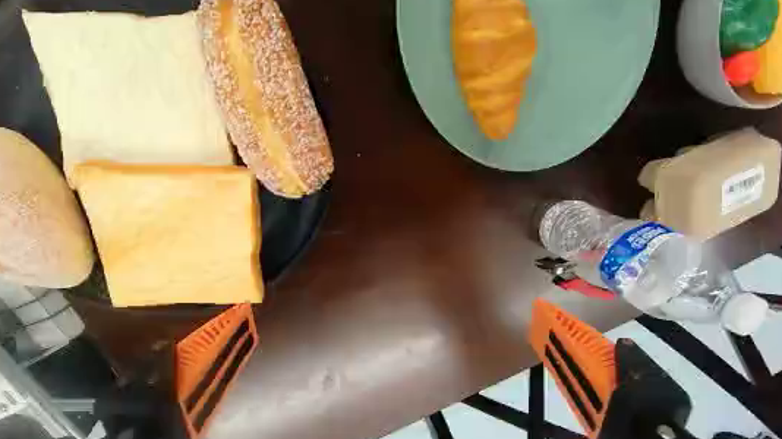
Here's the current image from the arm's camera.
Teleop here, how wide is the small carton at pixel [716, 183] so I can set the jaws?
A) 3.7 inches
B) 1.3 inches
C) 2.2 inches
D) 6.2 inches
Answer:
A
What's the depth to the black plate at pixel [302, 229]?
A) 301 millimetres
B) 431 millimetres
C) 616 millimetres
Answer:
A
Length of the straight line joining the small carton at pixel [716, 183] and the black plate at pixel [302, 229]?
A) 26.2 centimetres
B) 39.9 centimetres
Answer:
B
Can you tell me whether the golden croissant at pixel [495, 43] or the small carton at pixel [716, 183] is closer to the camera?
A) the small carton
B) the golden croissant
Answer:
B
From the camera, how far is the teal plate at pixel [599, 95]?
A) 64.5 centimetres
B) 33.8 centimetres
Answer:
B
